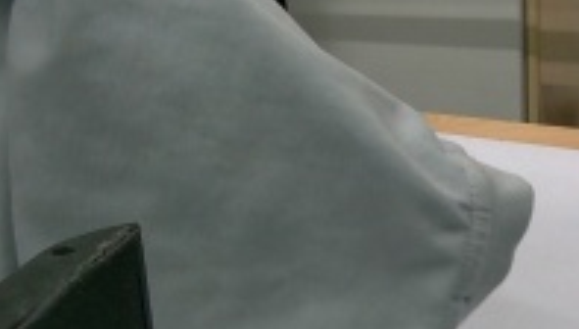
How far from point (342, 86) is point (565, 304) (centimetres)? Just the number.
20.1
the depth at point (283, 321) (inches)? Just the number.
6.9
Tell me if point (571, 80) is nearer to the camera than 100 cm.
no
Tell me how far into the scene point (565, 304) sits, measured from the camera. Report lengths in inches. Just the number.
11.9
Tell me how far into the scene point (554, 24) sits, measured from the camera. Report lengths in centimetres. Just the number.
153.3
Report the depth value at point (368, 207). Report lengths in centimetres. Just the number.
17.2
